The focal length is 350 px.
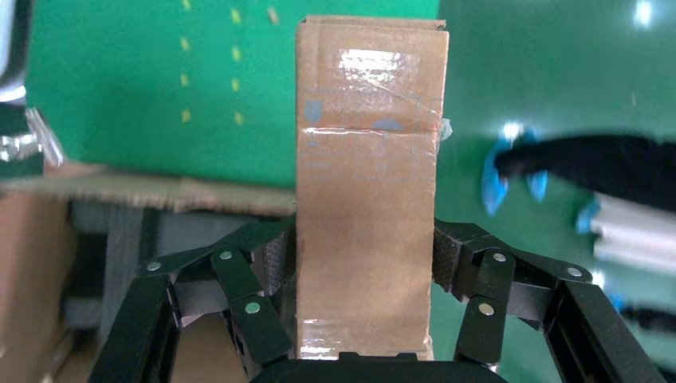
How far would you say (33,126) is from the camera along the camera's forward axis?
1.511ft

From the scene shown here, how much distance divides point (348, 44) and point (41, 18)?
1.787ft

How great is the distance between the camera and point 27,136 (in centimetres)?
46.0

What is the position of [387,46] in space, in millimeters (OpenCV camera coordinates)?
(16, -49, 115)

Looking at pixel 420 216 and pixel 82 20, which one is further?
pixel 82 20

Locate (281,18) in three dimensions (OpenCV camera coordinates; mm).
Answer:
(-88, -266, 520)

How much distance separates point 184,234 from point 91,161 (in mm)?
161

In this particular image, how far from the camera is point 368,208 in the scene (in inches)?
4.98

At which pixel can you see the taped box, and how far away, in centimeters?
(367, 183), 12.5 centimeters

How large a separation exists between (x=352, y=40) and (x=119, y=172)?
0.469 metres

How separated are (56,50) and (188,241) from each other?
1.011 ft

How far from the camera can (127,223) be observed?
47.4cm

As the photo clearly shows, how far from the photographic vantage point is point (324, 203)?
0.414ft

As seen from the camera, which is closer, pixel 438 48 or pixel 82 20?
pixel 438 48

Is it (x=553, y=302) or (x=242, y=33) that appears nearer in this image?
(x=553, y=302)

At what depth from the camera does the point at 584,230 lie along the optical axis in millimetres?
736

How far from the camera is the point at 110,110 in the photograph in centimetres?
48.0

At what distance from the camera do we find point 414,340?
13.5 centimetres
